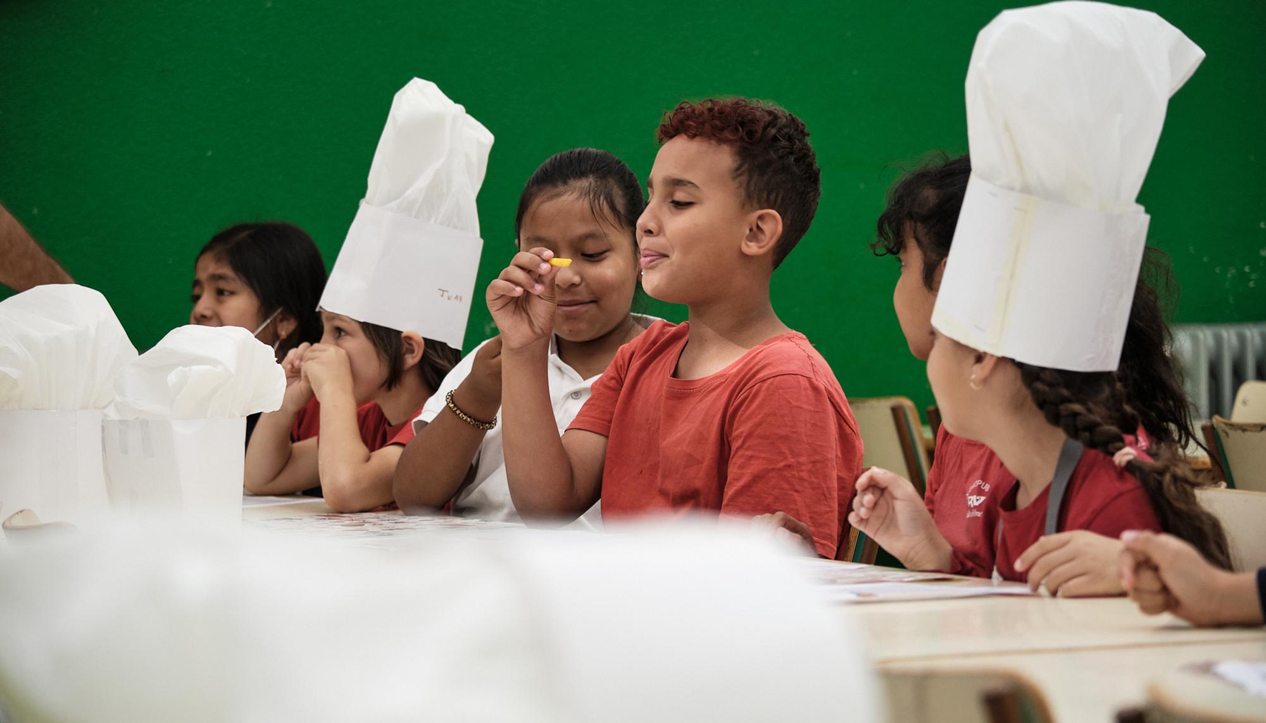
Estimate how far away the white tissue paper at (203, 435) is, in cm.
271.8
